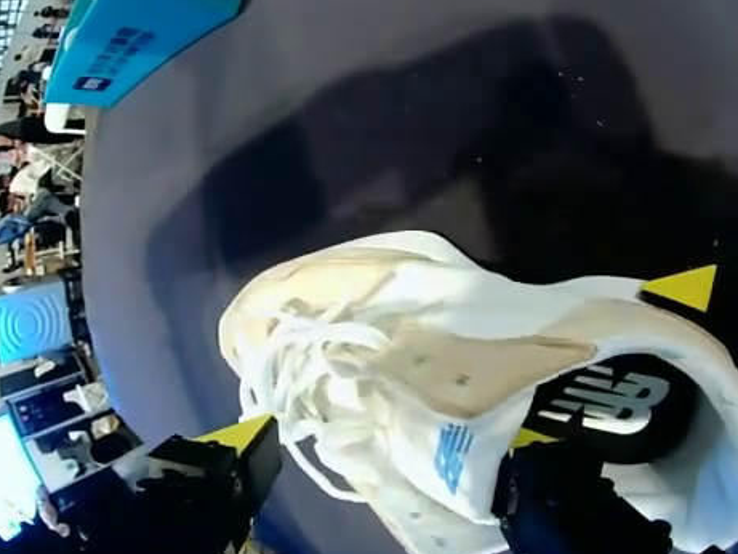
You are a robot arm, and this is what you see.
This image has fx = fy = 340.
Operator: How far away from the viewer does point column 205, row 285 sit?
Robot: 29.2 cm
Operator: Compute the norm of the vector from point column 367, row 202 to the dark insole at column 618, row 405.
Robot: 17.3 cm
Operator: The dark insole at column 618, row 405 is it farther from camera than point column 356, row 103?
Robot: No
